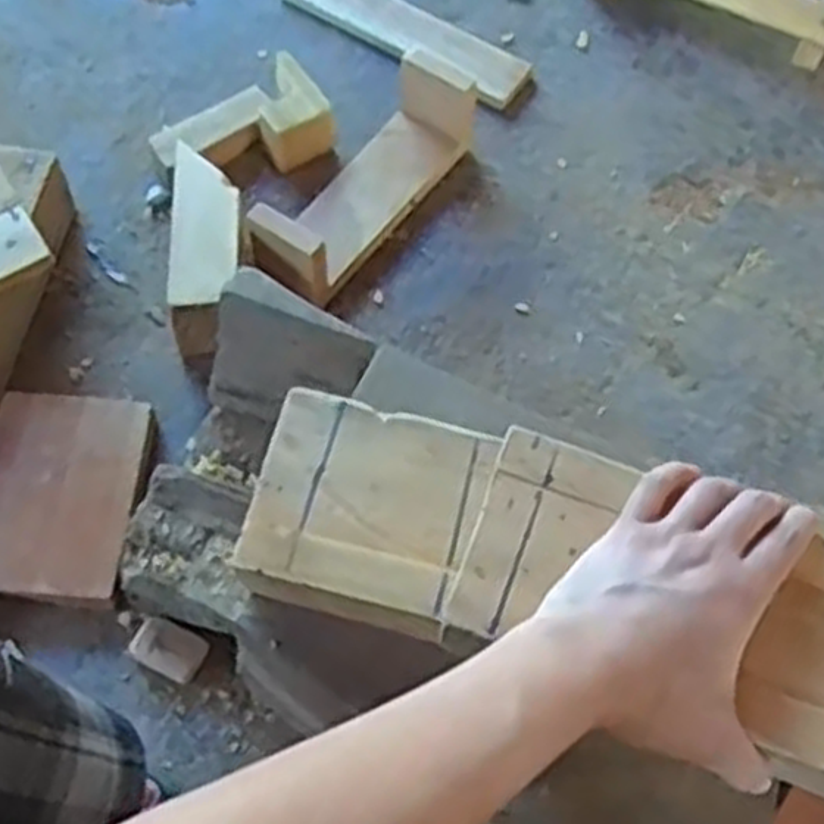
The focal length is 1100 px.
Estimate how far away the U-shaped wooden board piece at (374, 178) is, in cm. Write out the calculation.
Edge pixels: (268, 273), (468, 75)
Real size ~ 21.6 cm
Apparent size = sqrt((468 - 268)**2 + (273 - 75)**2) = 281 px
Distance = focal length * real size / apparent size = 1100 * 21.6 / 281 = 84.6 cm
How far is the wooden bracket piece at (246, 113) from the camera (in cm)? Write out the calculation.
Edge pixels: (167, 170), (309, 76)
Real size ~ 13.7 cm
Apparent size = sqrt((309 - 167)**2 + (170 - 76)**2) = 170 px
Distance = focal length * real size / apparent size = 1100 * 13.7 / 170 = 88.6 cm
